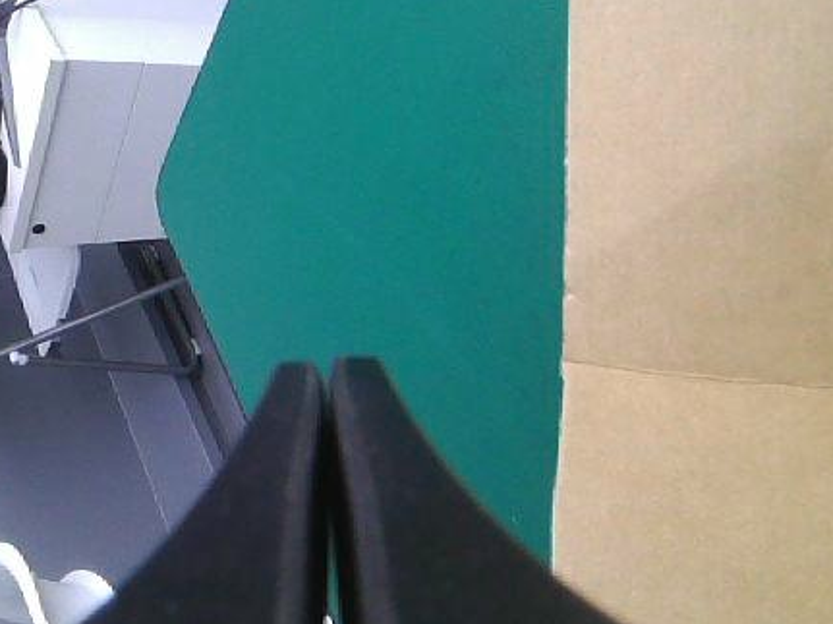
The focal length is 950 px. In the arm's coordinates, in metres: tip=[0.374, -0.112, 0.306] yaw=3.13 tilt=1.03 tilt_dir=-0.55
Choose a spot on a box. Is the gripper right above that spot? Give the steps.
Box: pixel (754, 296)
Going straight down, the gripper lands: right of the picture
Offset right in the picture: about -0.069 m
Offset up in the picture: about 0.007 m
Picture right, in the arm's axes = (cos(yaw), sin(yaw)) = (cos(3.13), sin(3.13)) = (-1.000, 0.012)
Picture up, in the arm's axes = (-sin(yaw), cos(yaw)) = (-0.012, -1.000)
Move = offset right * picture right + offset up * picture up = -0.069 * (-1.000, 0.012) + 0.007 * (-0.012, -1.000) = (0.069, -0.008) m
New position = tip + move = (0.374, -0.112) + (0.069, -0.008) = (0.443, -0.120) m
Length of the move = sqrt(0.069^2 + (-0.008)^2) = 0.069 m
Lined up (within 0.02 m)? 0.069 >= 0.02, so no
